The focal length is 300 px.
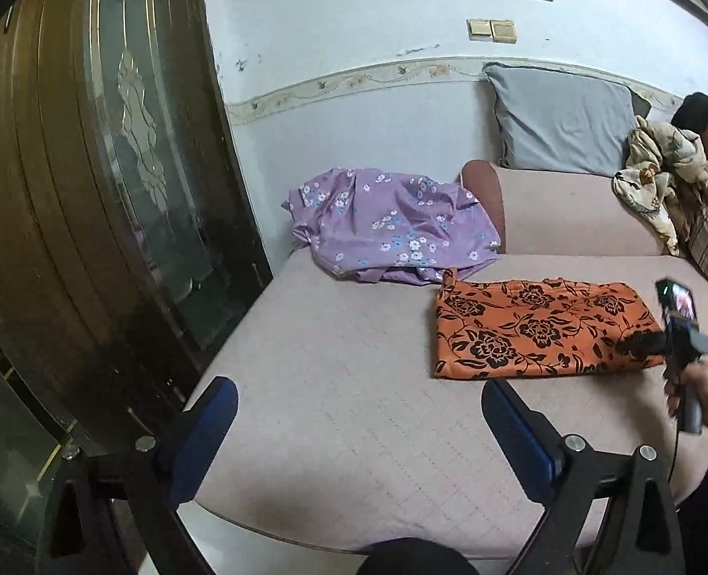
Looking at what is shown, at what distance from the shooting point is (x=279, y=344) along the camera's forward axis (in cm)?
59.4

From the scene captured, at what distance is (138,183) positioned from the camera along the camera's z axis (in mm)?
680

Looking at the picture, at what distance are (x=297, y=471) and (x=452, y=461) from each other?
0.205 m

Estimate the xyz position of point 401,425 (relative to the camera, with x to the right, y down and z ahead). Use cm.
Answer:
(6.7, 19.2, 38.7)

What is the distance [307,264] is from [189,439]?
0.809 meters

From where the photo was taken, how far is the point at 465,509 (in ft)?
0.879

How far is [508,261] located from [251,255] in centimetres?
99.8

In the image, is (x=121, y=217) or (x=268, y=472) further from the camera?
(x=121, y=217)

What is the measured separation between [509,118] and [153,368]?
4.400ft

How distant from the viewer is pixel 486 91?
820mm

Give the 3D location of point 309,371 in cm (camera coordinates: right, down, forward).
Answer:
(-7.8, 14.6, 51.2)

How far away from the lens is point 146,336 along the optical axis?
72.5 centimetres

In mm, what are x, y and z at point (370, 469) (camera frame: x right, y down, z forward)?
(21, 233, 337)

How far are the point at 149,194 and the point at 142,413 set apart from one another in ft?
2.125

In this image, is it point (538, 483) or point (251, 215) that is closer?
point (538, 483)

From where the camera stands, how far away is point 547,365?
39.0 centimetres

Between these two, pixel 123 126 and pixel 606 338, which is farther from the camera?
pixel 123 126

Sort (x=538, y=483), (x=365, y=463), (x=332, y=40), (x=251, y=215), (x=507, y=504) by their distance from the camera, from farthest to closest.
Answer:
(x=251, y=215), (x=332, y=40), (x=365, y=463), (x=507, y=504), (x=538, y=483)

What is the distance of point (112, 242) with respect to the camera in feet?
2.016

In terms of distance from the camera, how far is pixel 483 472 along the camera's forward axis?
11.84 inches

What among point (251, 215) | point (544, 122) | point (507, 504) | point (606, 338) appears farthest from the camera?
point (251, 215)

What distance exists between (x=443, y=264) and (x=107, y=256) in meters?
0.870

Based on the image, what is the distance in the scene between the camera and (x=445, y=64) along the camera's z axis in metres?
0.808
